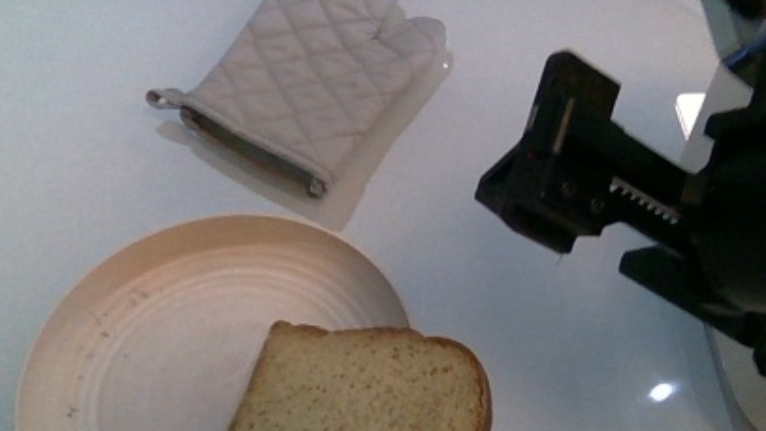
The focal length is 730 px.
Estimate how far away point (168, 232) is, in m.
0.527
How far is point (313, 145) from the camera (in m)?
0.533
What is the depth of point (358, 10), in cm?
65.5
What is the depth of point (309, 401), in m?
0.400
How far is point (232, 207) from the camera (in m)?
0.537
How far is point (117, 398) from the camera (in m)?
0.442
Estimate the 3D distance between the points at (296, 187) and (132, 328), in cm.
15.4
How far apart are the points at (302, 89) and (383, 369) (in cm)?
26.8
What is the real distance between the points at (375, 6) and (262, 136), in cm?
19.8
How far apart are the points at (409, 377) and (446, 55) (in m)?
0.329
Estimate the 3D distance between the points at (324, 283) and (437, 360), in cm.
12.5
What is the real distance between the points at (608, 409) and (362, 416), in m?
0.170
